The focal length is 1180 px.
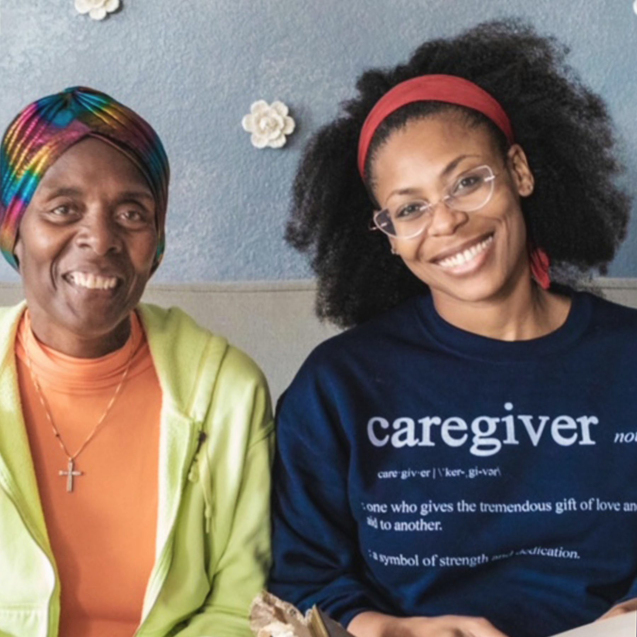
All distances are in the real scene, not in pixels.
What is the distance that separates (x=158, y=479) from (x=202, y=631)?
204 millimetres

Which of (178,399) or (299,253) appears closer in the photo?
(178,399)

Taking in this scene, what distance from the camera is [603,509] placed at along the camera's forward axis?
151 cm

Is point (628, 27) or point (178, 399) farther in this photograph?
point (628, 27)

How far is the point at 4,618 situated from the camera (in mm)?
1483

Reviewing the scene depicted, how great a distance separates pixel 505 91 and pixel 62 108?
2.07 ft

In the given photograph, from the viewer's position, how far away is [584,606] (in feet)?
4.89

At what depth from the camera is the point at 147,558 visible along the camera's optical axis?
1.53 meters

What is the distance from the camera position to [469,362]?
5.23 feet

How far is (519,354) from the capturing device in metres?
1.59

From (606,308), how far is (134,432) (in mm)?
674

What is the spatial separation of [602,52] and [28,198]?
3.70 feet

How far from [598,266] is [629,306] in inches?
5.1

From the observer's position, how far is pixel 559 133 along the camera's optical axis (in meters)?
1.74

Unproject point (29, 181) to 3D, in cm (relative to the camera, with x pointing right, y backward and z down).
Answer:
(-37, -150, -18)

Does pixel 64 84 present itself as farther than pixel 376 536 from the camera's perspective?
Yes

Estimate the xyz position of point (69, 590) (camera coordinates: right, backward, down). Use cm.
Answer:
(-32, -150, 35)

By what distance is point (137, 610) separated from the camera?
1.52m

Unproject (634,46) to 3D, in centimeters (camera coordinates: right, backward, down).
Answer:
(57, -212, -49)

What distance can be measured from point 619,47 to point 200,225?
32.4 inches

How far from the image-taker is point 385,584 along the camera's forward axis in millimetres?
1555
